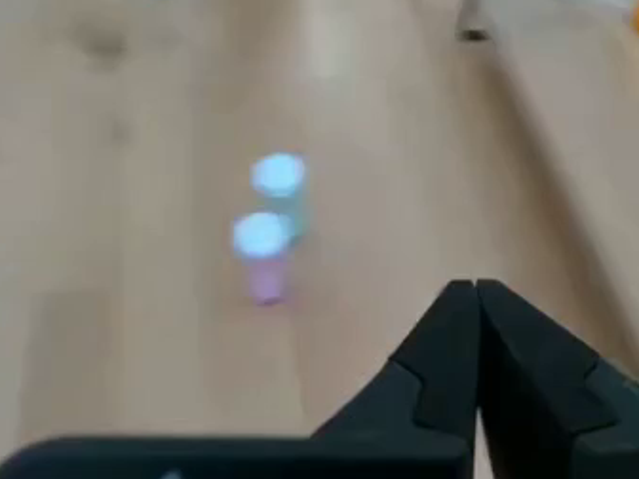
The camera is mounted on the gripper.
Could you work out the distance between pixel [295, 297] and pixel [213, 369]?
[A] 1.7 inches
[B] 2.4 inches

B

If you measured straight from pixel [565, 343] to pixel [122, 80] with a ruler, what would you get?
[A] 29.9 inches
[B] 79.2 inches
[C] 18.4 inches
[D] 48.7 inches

C

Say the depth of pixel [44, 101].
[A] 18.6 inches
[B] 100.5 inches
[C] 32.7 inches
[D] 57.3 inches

A

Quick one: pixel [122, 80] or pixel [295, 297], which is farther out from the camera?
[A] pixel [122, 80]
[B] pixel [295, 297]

A

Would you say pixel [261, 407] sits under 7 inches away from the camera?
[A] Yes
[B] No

B

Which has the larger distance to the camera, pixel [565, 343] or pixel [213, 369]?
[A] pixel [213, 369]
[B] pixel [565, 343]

A

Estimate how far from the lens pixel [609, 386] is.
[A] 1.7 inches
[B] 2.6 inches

B

